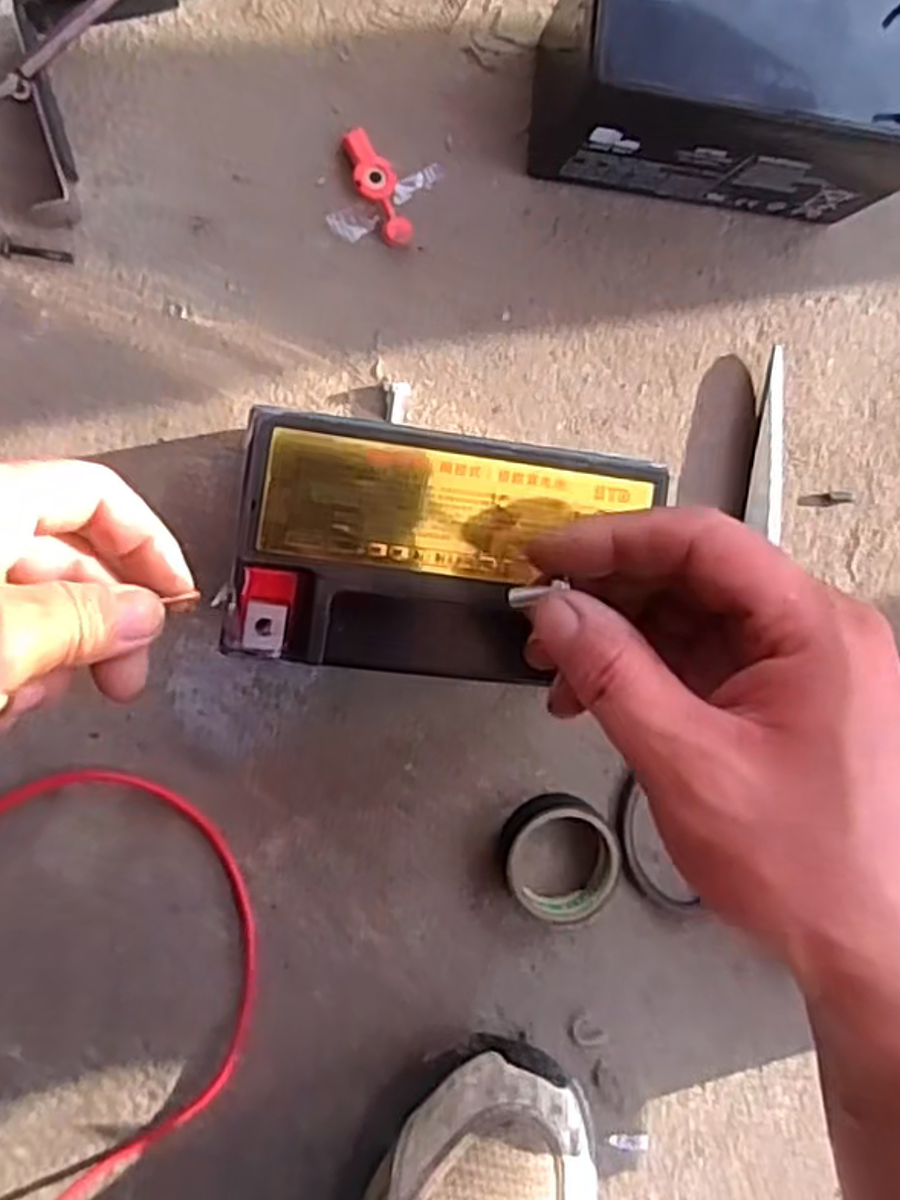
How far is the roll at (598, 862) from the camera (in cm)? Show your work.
Endpoints: (558, 792), (558, 927)
Real span ≈ 5.8 cm
Span in pixels = 927 - 792 = 135 px
Focal length ≈ 910 px
Depth = focal length × real span / span in pixels = 910 × 5.8 / 135 = 39.1 cm
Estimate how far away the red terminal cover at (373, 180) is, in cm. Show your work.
Endpoints: (345, 132), (411, 244)
Real span ≈ 5.4 cm
Span in pixels = √((411 - 345)² + (244 - 132)²) = 130 px
Depth = focal length × real span / span in pixels = 910 × 5.4 / 130 = 37.8 cm
